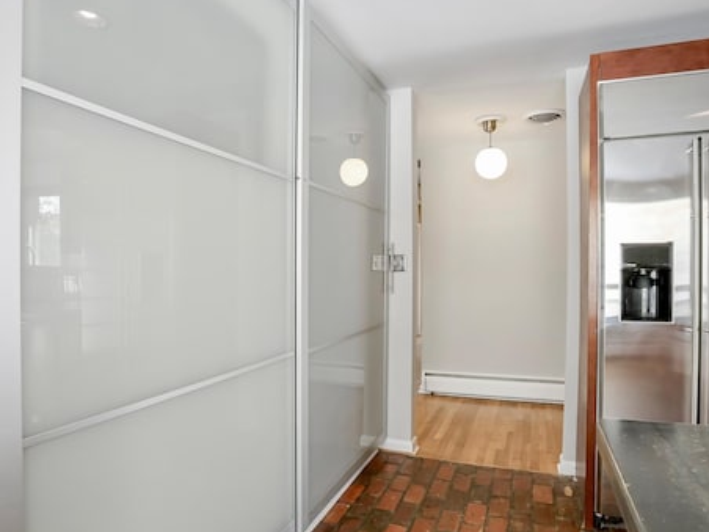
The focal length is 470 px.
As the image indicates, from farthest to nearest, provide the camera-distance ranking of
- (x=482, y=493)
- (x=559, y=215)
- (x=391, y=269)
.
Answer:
(x=559, y=215) > (x=391, y=269) > (x=482, y=493)

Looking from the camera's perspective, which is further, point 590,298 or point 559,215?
point 559,215

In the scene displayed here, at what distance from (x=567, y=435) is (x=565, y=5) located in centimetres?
249

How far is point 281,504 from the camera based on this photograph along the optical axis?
2.15 meters

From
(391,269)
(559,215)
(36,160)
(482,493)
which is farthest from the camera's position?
(559,215)

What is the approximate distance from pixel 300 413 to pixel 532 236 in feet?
10.9

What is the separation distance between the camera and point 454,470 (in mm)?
3049

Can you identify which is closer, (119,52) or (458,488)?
(119,52)

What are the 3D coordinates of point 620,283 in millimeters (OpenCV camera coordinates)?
(1346, 87, 2345)

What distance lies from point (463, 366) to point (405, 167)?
2452mm

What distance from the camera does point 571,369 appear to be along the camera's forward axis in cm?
290

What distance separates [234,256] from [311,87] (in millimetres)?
1054

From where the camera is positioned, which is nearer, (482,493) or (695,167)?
(695,167)

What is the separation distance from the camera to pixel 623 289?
2350mm

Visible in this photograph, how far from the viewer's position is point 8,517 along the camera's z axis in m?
1.02

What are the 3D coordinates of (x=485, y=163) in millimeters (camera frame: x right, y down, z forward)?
(1092, -846, 3879)

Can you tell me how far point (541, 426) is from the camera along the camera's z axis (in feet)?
12.8

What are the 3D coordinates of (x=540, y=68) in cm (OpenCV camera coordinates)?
(118, -125, 296)

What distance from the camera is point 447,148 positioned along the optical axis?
4.95m

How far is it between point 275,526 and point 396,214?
7.07 ft

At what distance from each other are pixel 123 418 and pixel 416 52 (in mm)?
2455

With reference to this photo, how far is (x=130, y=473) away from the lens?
4.45 feet

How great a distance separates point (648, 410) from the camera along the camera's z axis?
7.58ft
